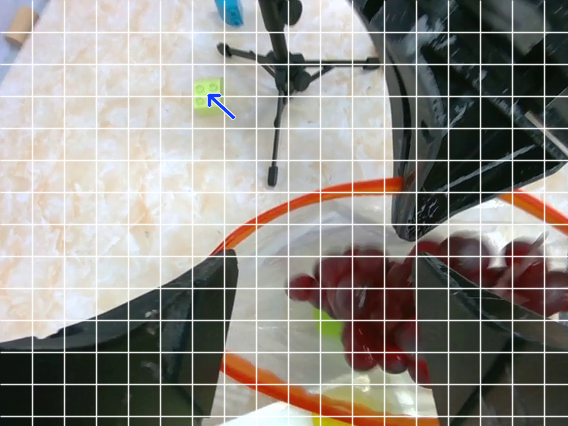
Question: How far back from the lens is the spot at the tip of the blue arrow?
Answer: 444 mm

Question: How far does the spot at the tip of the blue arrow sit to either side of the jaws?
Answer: 131 mm left

